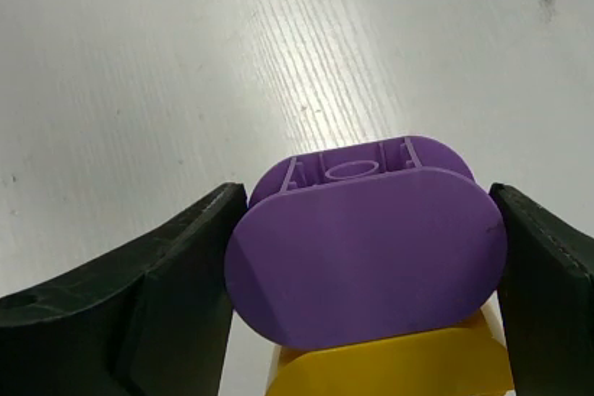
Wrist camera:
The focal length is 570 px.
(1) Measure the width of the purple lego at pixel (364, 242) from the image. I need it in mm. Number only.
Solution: 61
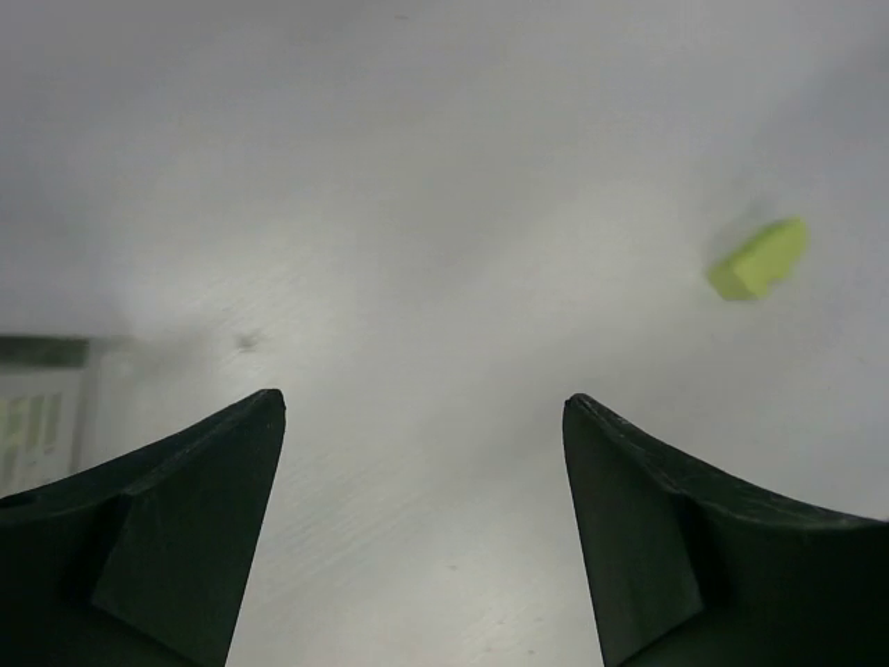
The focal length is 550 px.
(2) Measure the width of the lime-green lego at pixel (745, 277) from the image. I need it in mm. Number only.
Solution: 28
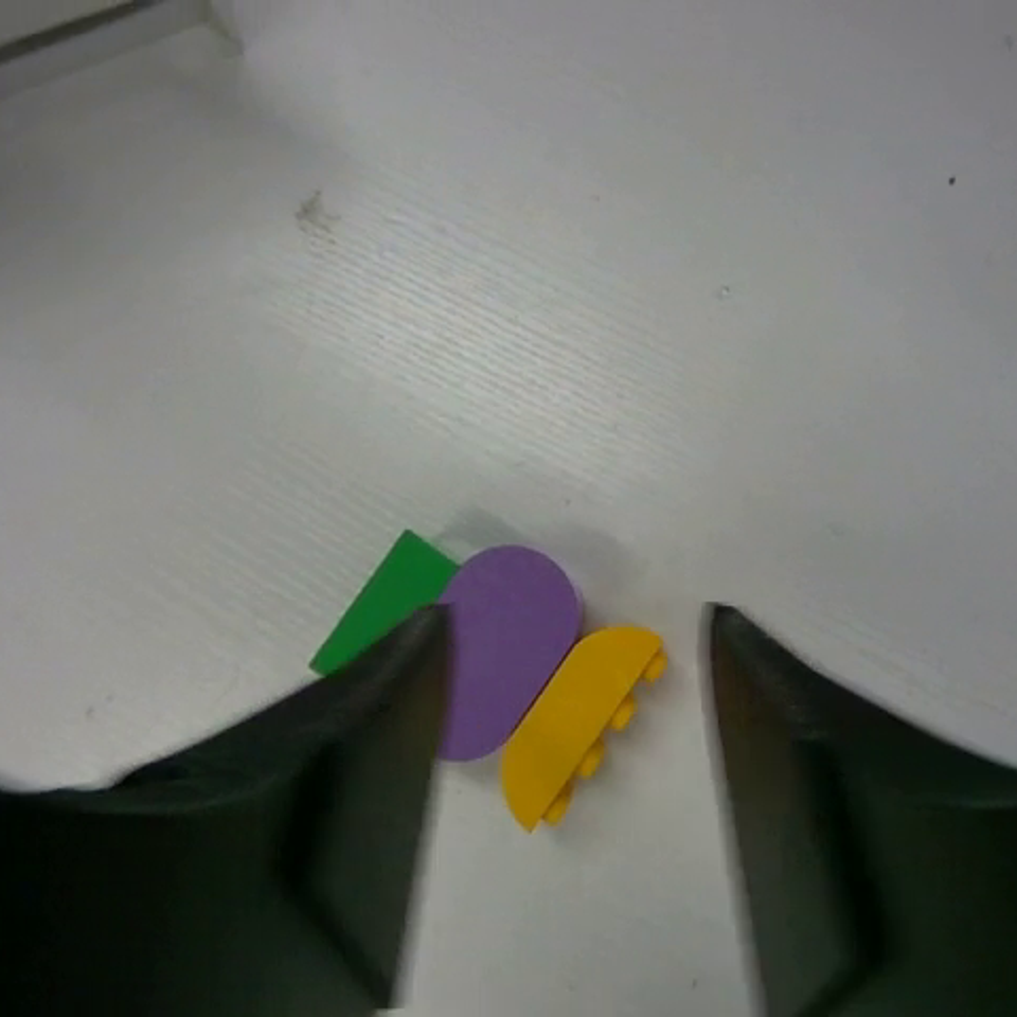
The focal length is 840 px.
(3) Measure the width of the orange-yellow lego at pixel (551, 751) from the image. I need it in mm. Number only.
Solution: 21
